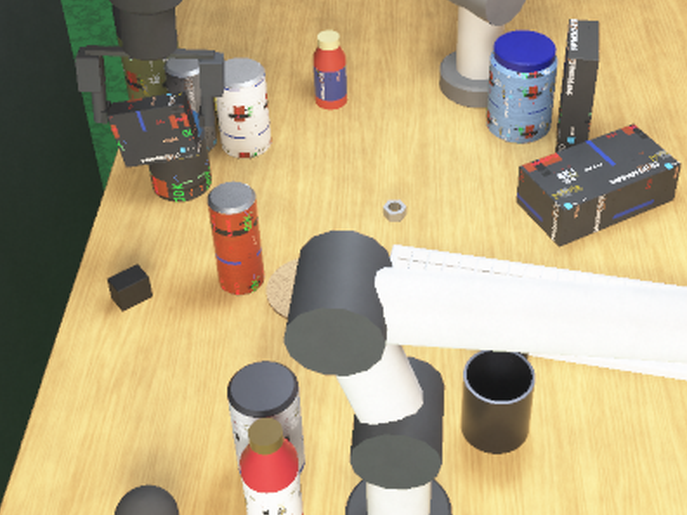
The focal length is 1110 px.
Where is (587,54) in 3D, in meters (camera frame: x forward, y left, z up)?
(1.309, -0.293, 0.244)

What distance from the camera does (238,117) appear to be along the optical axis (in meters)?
1.423

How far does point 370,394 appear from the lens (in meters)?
0.886

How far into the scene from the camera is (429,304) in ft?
2.736

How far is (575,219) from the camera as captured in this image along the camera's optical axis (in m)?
1.314

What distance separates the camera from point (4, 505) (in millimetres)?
1110

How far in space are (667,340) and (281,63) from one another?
0.925 m

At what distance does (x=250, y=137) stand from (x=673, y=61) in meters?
0.646

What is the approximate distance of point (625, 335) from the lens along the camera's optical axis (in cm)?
84.6

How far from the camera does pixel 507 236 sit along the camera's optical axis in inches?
53.23

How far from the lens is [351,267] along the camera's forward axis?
0.833m

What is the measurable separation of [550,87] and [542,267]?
27.3 cm

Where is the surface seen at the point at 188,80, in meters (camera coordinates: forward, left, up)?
(1.396, 0.195, 0.222)
